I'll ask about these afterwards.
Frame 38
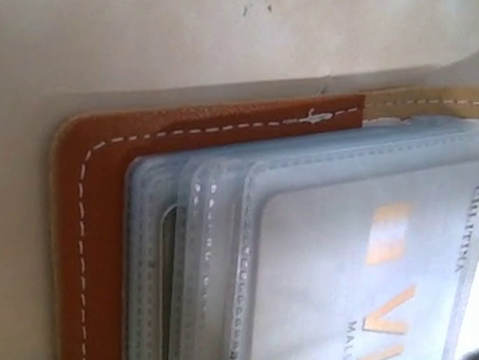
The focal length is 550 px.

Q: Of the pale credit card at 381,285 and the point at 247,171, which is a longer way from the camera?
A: the pale credit card at 381,285
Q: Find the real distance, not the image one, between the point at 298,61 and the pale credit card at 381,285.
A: 43 millimetres
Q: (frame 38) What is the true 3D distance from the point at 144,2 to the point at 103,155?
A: 22 millimetres
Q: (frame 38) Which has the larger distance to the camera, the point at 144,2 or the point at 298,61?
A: the point at 298,61
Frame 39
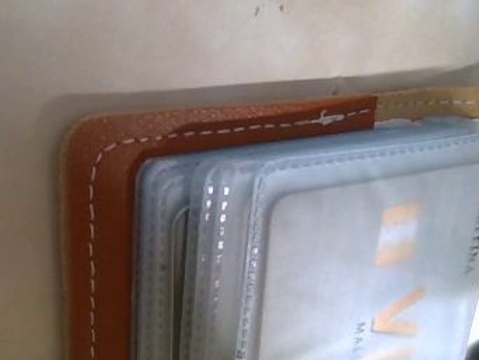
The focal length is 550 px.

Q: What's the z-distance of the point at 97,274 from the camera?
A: 78 millimetres
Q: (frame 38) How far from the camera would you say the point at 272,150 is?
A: 86 millimetres
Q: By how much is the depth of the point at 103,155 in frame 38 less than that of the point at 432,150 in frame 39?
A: 25 millimetres
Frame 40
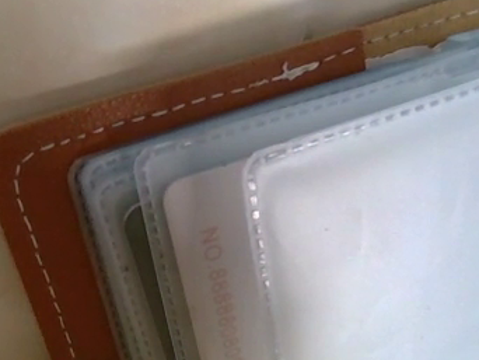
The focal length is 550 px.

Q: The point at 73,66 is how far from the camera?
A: 70 millimetres
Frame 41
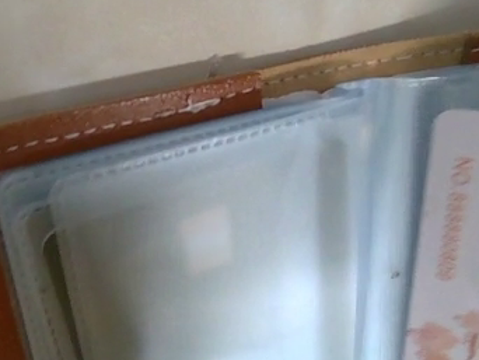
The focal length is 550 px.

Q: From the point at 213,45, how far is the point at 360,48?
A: 30 millimetres
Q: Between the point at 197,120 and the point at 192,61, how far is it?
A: 9 millimetres
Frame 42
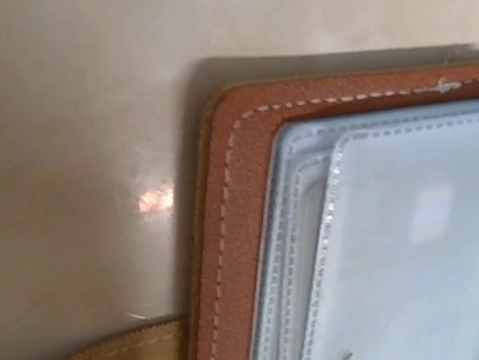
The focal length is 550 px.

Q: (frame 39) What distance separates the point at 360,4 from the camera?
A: 99 millimetres
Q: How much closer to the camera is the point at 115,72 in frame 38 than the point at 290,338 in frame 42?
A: 24 millimetres
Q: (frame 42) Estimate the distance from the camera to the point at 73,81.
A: 71 millimetres
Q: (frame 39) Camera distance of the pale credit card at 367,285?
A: 100 millimetres
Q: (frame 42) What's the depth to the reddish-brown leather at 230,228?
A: 88 millimetres
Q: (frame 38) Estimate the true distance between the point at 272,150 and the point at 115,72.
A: 26 millimetres
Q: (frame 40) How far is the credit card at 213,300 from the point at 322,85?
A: 35 millimetres
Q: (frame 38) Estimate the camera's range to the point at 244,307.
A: 88 millimetres
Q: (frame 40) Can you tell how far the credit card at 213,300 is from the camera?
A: 82 millimetres
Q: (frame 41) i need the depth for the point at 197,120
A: 88 millimetres
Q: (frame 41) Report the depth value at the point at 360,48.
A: 105 millimetres
